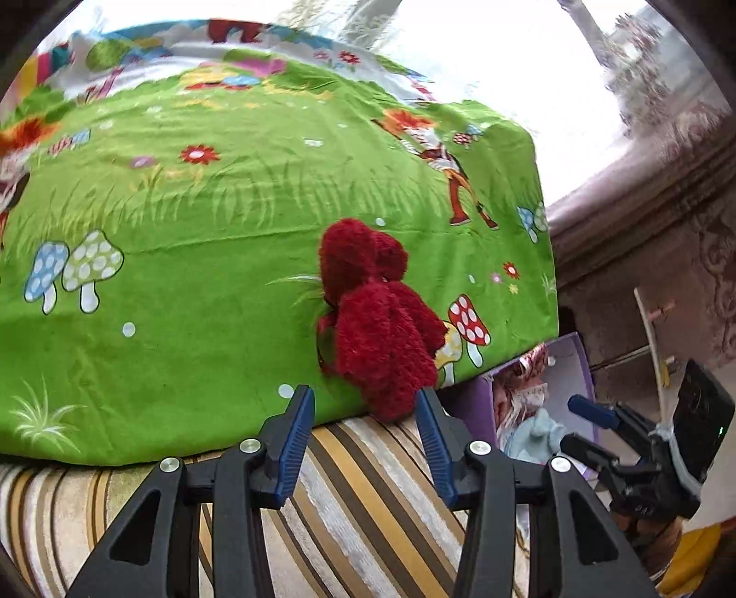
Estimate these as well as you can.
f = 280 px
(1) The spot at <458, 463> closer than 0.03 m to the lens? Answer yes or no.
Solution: No.
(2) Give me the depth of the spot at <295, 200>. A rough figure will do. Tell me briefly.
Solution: The depth of the spot at <295, 200> is 0.23 m.
